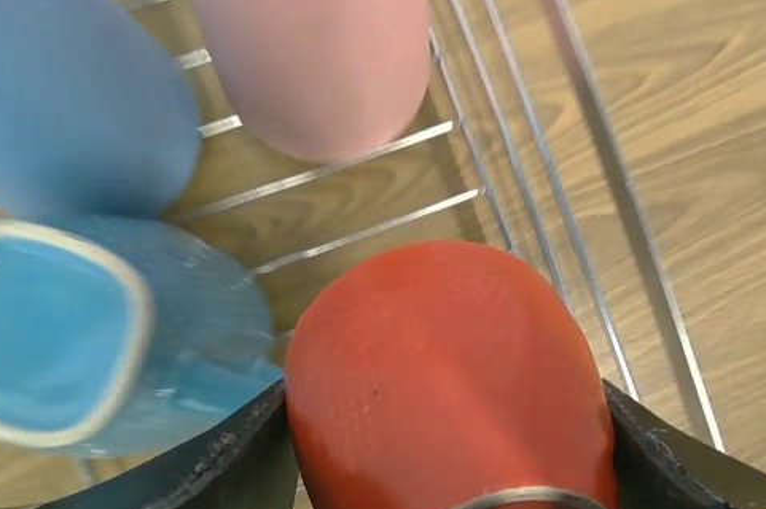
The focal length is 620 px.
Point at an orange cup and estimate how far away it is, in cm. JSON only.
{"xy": [453, 428], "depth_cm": 10.1}
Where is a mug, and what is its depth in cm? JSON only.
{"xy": [102, 336], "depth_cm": 14.8}
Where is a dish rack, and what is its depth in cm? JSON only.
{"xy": [481, 137], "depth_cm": 28.8}
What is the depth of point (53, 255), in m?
0.146
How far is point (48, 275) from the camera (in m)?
0.147
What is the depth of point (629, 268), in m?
0.296
